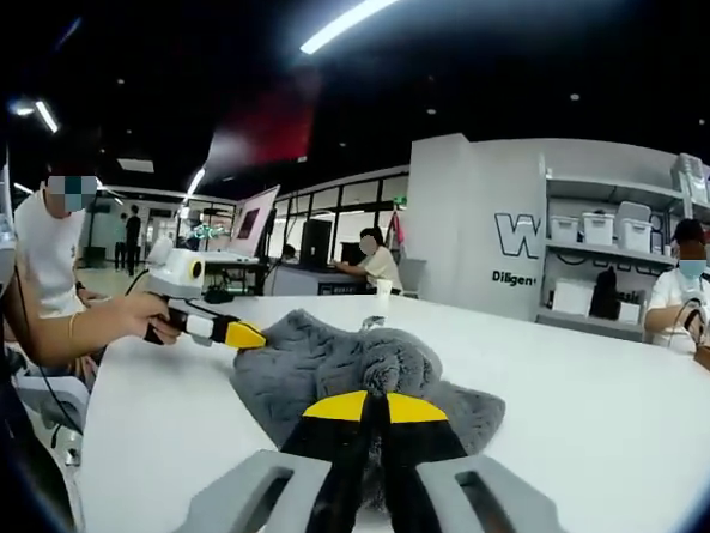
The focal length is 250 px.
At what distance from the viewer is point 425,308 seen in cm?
98.8

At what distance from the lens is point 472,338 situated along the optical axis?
57.4cm

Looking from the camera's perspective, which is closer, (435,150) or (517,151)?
(517,151)

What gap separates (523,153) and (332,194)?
385.2cm

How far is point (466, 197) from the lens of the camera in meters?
2.616

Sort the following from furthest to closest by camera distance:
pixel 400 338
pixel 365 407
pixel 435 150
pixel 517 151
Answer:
1. pixel 435 150
2. pixel 517 151
3. pixel 400 338
4. pixel 365 407

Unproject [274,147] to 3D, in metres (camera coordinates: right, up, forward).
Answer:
(-0.258, 0.379, 0.718)

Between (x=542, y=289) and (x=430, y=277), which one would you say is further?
(x=430, y=277)

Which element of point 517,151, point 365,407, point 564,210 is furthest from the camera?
point 517,151

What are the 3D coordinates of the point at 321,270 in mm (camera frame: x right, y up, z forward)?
(-368, -39, 2775)

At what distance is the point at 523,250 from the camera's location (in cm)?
221.0

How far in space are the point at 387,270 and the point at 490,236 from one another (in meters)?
1.208

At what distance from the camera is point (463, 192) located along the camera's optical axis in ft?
8.518

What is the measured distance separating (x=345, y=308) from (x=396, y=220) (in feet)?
7.457

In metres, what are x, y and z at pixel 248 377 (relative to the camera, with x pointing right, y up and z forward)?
(-0.113, -0.115, 0.230)

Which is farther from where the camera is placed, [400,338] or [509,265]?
[509,265]

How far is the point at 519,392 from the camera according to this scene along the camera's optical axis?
0.907 ft

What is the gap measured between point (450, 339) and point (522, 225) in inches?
92.62

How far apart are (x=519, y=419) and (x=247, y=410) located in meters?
0.305

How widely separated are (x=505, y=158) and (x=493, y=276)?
138.3cm

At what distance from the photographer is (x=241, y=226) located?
93.1cm

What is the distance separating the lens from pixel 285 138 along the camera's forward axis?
0.697 meters

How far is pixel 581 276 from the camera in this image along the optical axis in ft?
5.655
